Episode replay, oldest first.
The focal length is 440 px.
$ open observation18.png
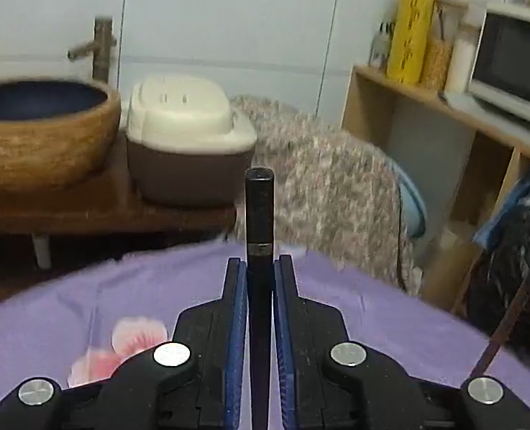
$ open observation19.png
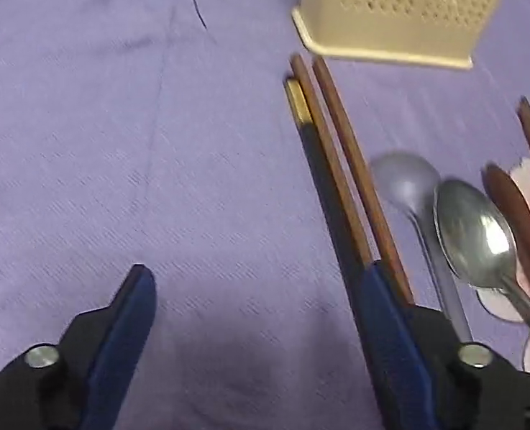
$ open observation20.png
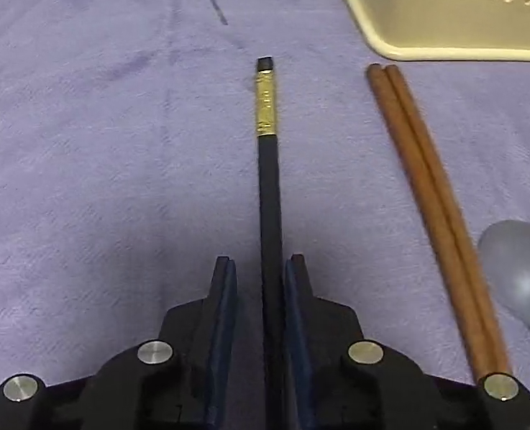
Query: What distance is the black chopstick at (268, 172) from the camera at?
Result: 14.7 cm, roughly.
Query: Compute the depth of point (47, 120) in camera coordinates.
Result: Looks like 15.3 cm.
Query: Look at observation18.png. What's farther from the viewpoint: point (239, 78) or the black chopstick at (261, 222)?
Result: Point (239, 78), I'd say.
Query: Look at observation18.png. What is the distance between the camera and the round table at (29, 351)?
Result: It's roughly 41.9 cm from the lens.
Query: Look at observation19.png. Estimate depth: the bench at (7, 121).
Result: Its depth is about 19.0 cm.
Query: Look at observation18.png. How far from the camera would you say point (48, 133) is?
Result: 65.4 cm.
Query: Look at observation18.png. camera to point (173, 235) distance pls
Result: Estimated at 79.5 cm.
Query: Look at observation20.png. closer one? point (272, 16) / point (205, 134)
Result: Going with point (205, 134).
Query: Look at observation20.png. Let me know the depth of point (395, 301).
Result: The camera is 13.0 cm from point (395, 301).
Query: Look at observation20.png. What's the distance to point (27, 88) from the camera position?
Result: The camera is 16.0 cm from point (27, 88).
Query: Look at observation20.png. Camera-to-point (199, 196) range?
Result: I'd say 14.3 cm.
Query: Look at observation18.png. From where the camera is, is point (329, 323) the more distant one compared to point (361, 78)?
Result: No.
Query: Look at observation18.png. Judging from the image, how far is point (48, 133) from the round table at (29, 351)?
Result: Best guess: 38.2 cm.
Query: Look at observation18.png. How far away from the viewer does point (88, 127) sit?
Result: The depth is 71.3 cm.
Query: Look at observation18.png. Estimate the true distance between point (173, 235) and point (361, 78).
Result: Around 80.0 cm, point to point.
